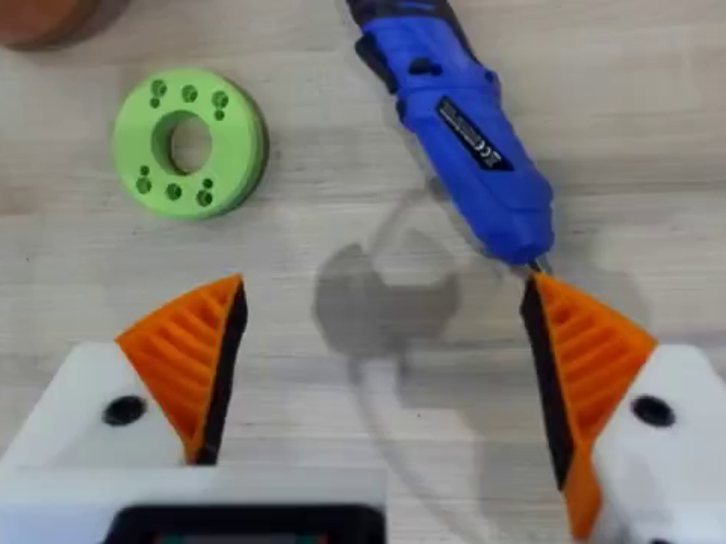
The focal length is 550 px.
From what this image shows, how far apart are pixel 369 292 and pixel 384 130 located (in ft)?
0.320

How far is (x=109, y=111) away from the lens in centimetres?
35.2

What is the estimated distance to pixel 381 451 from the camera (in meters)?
0.345

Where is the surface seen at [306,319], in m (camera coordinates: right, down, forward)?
(-0.035, 0.030, 0.345)

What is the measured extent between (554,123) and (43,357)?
1.171 feet

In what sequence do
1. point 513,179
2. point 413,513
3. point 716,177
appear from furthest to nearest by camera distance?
point 413,513, point 716,177, point 513,179

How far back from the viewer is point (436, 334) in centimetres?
33.4

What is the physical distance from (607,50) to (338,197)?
0.174 meters

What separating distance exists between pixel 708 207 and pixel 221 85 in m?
0.285

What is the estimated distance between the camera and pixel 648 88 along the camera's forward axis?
0.305m

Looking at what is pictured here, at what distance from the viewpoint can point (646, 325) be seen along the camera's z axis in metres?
0.316

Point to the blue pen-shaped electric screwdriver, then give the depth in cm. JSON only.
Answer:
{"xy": [459, 129], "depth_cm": 27.0}

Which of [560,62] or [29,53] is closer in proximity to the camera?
[560,62]

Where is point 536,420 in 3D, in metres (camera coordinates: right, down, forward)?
(0.103, 0.089, 0.329)

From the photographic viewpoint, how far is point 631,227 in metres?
0.313

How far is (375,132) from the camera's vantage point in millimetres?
329

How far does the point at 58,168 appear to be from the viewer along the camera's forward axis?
0.360 metres

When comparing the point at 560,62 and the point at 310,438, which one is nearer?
the point at 560,62
